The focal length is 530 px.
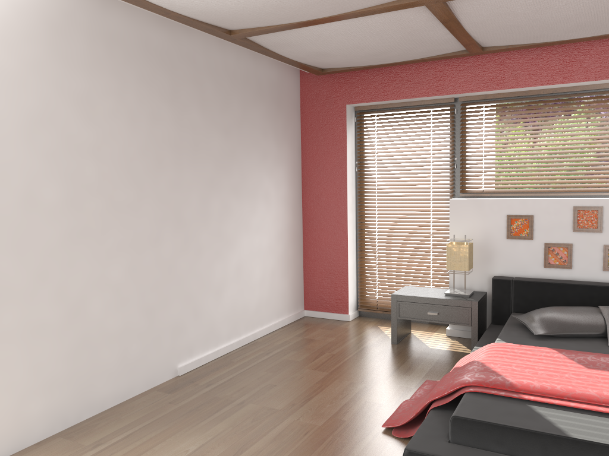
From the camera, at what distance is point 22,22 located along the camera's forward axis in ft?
8.80

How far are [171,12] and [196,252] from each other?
1.67 meters

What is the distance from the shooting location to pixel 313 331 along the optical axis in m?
4.86

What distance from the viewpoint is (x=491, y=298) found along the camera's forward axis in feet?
14.6

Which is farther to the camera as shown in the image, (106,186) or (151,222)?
(151,222)

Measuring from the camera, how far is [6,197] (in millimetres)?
2631

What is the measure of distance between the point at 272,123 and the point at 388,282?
189cm

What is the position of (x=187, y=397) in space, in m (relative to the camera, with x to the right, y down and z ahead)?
(-0.75, 1.09, 3.37)

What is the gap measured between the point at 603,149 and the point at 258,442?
3475 millimetres

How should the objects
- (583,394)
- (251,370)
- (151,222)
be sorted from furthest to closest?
(251,370), (151,222), (583,394)

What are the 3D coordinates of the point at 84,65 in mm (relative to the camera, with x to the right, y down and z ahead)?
(-1257, -930, 3017)

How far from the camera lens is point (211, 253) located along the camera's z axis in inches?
160

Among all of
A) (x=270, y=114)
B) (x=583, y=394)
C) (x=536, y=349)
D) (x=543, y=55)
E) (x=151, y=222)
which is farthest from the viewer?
(x=270, y=114)

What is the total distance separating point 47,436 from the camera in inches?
113

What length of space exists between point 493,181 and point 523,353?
6.59ft

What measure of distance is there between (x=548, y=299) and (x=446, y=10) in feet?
7.57

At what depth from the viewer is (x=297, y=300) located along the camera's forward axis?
5294 millimetres

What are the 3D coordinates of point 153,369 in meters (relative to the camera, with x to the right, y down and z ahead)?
(-1.02, 0.96, 3.55)

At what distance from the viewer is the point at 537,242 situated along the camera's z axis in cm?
424

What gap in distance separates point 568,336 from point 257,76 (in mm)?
3155

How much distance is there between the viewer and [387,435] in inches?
111

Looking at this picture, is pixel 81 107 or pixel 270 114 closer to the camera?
pixel 81 107

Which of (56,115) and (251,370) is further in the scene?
(251,370)
